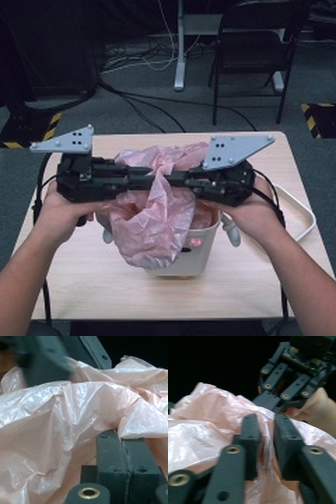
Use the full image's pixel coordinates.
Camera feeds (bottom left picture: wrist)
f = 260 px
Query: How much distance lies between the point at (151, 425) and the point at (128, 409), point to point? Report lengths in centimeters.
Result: Roughly 1.4 cm in a straight line.
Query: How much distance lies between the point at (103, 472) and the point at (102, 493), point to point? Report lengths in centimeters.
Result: Roughly 1.0 cm in a straight line.
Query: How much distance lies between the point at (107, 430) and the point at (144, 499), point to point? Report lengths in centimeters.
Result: Roughly 4.9 cm in a straight line.
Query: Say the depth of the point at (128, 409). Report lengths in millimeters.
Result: Its depth is about 126 mm.
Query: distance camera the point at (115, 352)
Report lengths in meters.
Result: The point at (115, 352) sits about 1.447 m away.
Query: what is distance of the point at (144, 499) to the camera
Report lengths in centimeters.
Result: I'd estimate 8.2 cm.
